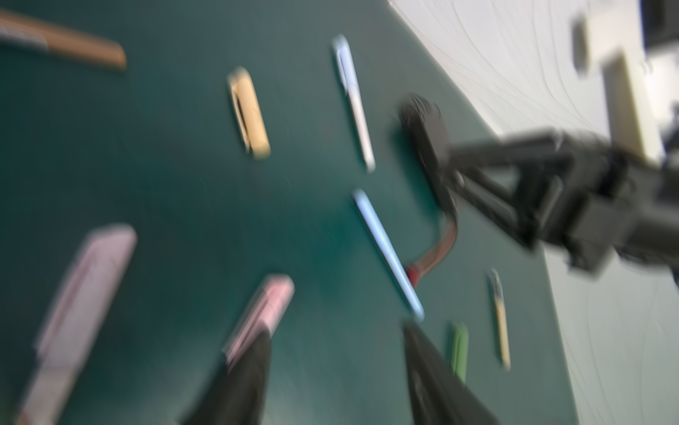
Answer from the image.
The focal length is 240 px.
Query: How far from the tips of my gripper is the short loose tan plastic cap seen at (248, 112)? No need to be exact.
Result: 16 cm
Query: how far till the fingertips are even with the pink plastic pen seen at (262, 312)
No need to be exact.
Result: 5 cm
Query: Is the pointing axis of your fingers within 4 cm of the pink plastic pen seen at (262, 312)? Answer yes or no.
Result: No
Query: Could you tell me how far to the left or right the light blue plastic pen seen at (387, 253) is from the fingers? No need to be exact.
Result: Right: 6 cm
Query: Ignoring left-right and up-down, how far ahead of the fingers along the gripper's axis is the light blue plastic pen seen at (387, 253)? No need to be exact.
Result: 13 cm
